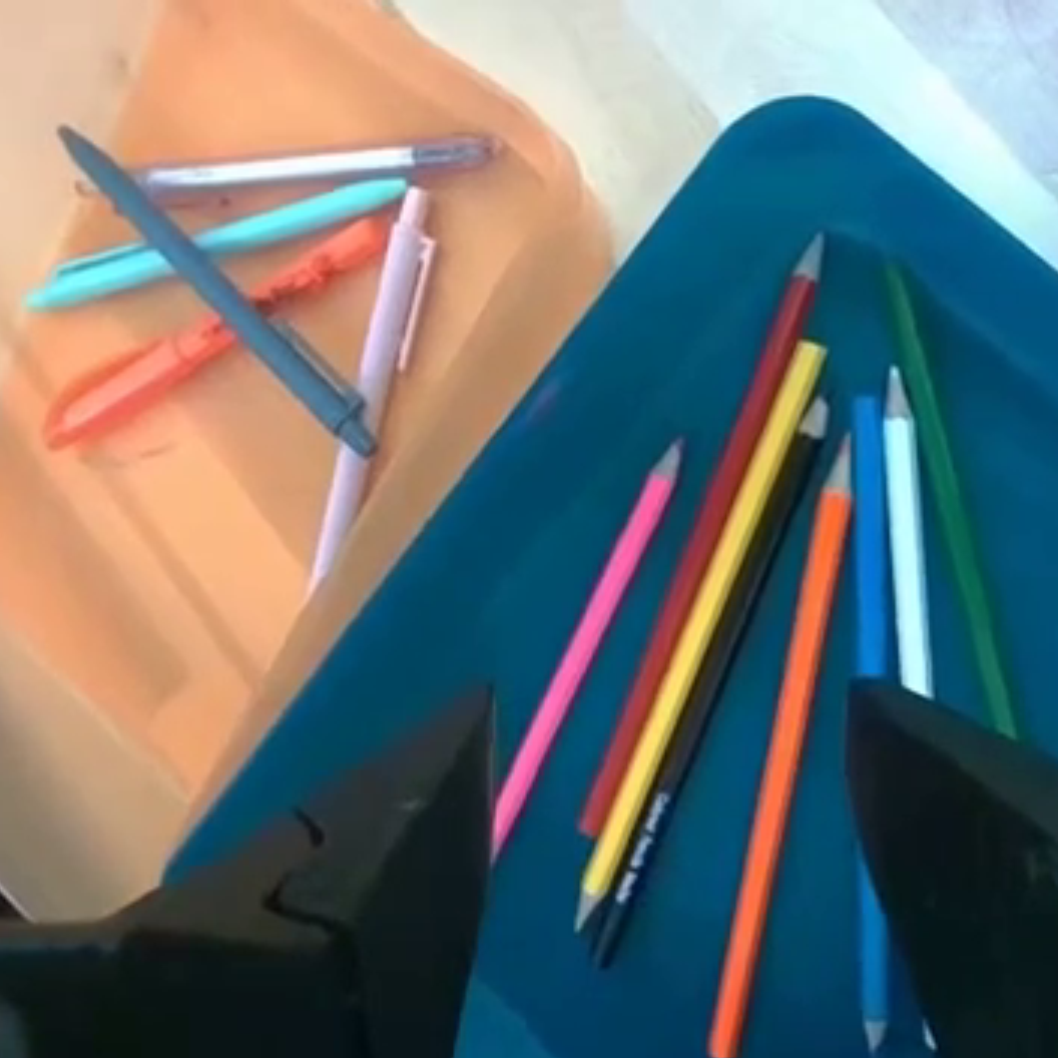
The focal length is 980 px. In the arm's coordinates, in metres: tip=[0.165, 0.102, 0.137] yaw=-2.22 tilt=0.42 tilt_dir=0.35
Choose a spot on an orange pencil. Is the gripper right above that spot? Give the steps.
Orange pencil: at (837, 497)
Where the gripper would land: (819, 547)
Error right in the picture ≈ 0.003 m
Error up in the picture ≈ 0.012 m
Picture right, in the arm's axes = (cos(yaw), sin(yaw)) = (cos(-2.22), sin(-2.22)) = (-0.605, -0.797)
Picture up, in the arm's axes = (-sin(yaw), cos(yaw)) = (0.797, -0.605)
Move = error right × picture right + error up × picture up = 0.003 × (-0.605, -0.797) + 0.012 × (0.797, -0.605) = (0.008, -0.010) m
New position = tip + move = (0.165, 0.102) + (0.008, -0.010) = (0.173, 0.092) m
Distance to move = √(0.008² + (-0.010)²) = 0.013 m
Lined up (within 0.02 m)? 0.013 < 0.02, so yes
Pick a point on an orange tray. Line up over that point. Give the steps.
Orange tray: at (28, 605)
Where the gripper would land: (819, 547)
Error right in the picture ≈ -0.275 m
Error up in the picture ≈ -0.036 m
Picture right, in the arm's axes = (cos(yaw), sin(yaw)) = (cos(-2.22), sin(-2.22)) = (-0.605, -0.797)
Picture up, in the arm's axes = (-sin(yaw), cos(yaw)) = (0.797, -0.605)
Move = error right × picture right + error up × picture up = -0.275 × (-0.605, -0.797) + (-0.036) × (0.797, -0.605) = (0.138, 0.241) m
New position = tip + move = (0.165, 0.102) + (0.138, 0.241) = (0.303, 0.343) m
Distance to move = √(0.138² + 0.241²) = 0.278 m
Lined up before moving (within 0.02 m)? 0.278 ≥ 0.02, so no
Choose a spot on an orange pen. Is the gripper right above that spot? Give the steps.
Orange pen: at (103, 401)
Where the gripper would land: (819, 547)
Error right in the picture ≈ -0.231 m
Error up in the picture ≈ 0.037 m
Picture right, in the arm's axes = (cos(yaw), sin(yaw)) = (cos(-2.22), sin(-2.22)) = (-0.605, -0.797)
Picture up, in the arm's axes = (-sin(yaw), cos(yaw)) = (0.797, -0.605)
Move = error right × picture right + error up × picture up = -0.231 × (-0.605, -0.797) + 0.037 × (0.797, -0.605) = (0.169, 0.162) m
New position = tip + move = (0.165, 0.102) + (0.169, 0.162) = (0.334, 0.264) m
Distance to move = √(0.169² + 0.162²) = 0.234 m
Lined up (within 0.02 m)? 0.234 ≥ 0.02, so no
